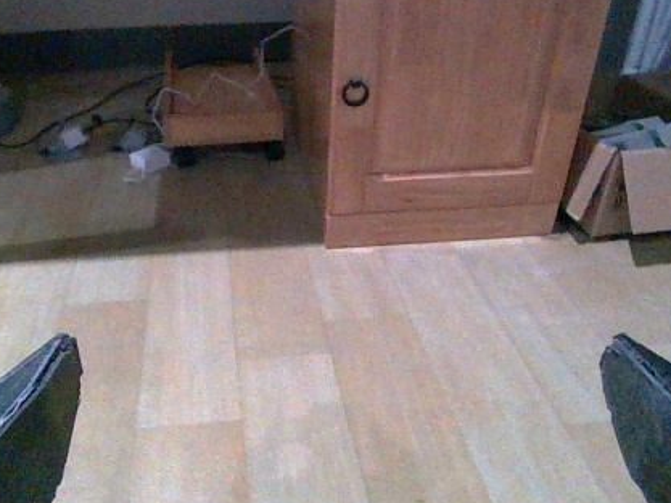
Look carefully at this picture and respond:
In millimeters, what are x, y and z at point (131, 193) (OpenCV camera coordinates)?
(-402, -114, 1229)

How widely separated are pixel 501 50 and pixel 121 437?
755 millimetres

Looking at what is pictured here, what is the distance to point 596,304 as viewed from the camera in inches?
38.97

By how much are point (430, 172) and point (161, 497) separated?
2.112 feet

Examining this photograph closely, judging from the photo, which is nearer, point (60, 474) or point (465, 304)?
point (60, 474)

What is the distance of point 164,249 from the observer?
1.076m

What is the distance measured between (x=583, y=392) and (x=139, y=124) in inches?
44.12

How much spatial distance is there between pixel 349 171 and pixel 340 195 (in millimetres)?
46

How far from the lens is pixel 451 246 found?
109.8 cm

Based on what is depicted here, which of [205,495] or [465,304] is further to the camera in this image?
[465,304]

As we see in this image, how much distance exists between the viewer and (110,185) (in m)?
1.251

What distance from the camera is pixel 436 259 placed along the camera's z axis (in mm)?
1067

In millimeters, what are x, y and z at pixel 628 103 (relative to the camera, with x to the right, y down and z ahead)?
(619, -316, 1390)

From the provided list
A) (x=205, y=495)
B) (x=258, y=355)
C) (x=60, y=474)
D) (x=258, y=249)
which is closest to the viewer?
(x=60, y=474)

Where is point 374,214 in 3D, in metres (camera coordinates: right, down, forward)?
(0.064, -0.064, 1.095)

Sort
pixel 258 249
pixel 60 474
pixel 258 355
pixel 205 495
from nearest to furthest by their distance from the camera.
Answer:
pixel 60 474
pixel 205 495
pixel 258 355
pixel 258 249

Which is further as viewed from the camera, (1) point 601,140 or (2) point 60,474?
(1) point 601,140

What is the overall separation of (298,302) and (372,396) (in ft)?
0.670

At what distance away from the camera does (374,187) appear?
3.504 ft

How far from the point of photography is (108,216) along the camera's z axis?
1.160 meters

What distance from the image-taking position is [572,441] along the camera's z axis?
30.72 inches

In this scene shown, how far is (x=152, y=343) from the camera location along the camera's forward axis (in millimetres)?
885

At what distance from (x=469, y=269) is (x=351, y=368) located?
0.297m
